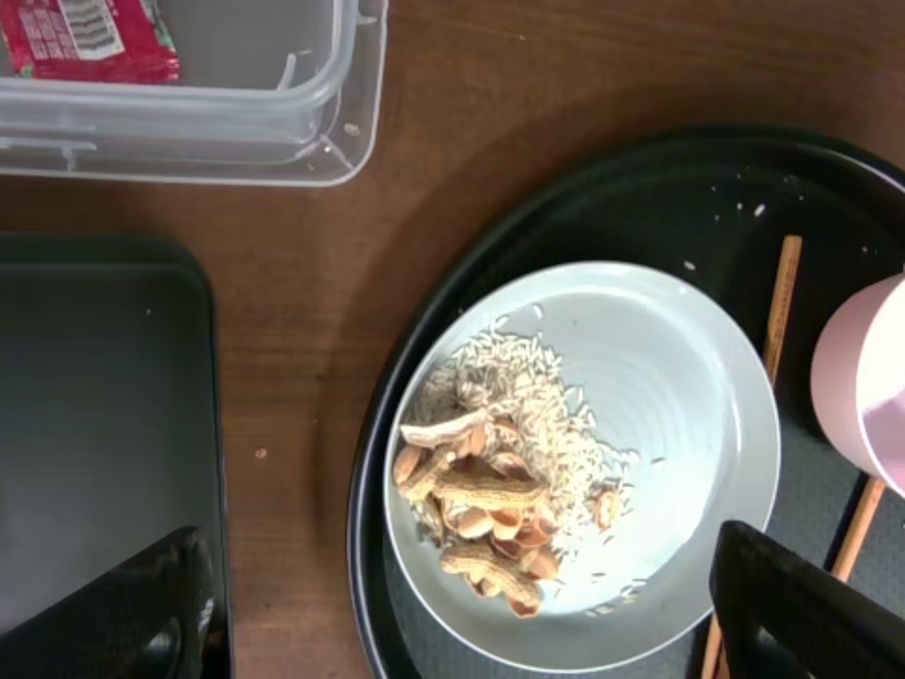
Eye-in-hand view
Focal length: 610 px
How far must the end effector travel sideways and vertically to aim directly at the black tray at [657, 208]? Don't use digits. nine centimetres right, then zero centimetres up
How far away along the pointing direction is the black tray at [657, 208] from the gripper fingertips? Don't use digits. twenty-one centimetres
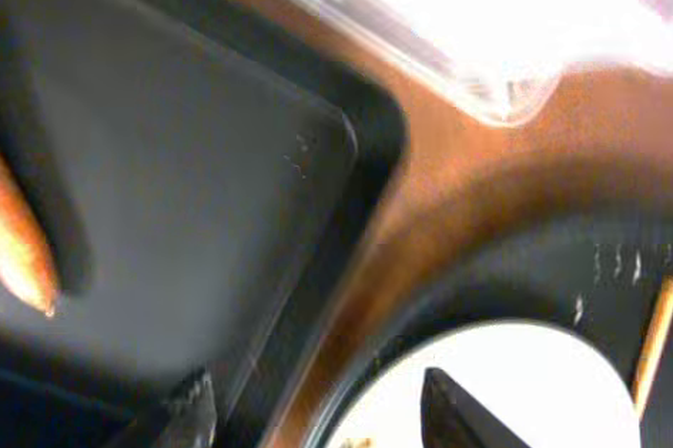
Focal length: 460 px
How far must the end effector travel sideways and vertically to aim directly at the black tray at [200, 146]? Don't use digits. five centimetres left, then two centimetres up
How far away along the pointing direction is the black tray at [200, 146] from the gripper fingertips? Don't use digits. thirteen centimetres
